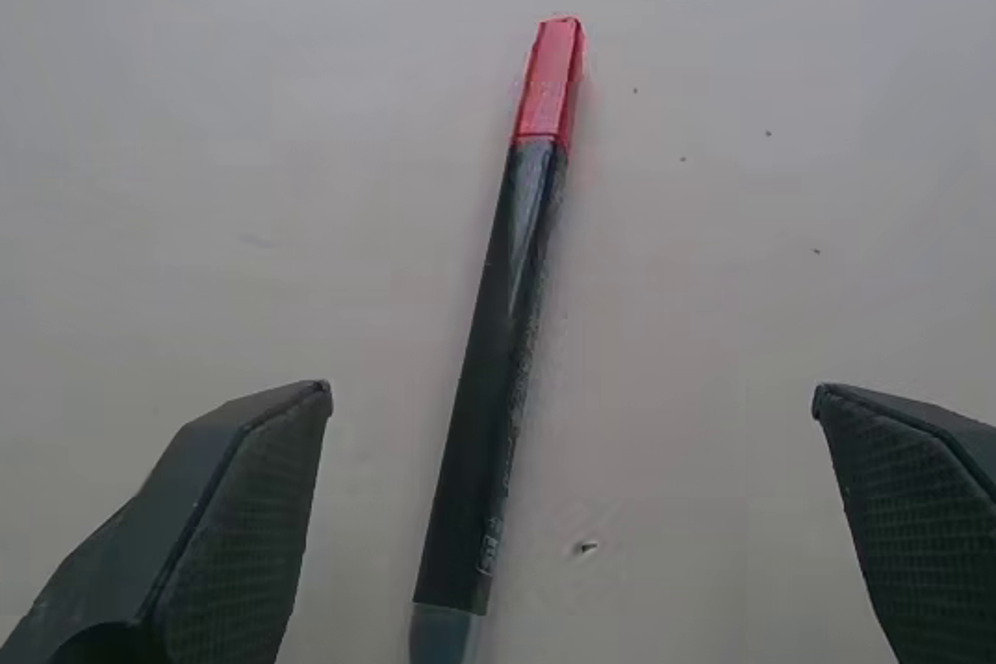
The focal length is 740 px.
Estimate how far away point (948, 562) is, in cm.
7.1
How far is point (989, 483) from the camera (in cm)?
6.8
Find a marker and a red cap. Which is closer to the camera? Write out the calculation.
Marker: pixel (494, 377), depth ≈ 12.0 cm
Red cap: pixel (551, 80), depth ≈ 14.5 cm
Comparison: 12.0 < 14.5
Closer to the camera: marker
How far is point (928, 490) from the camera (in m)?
0.074
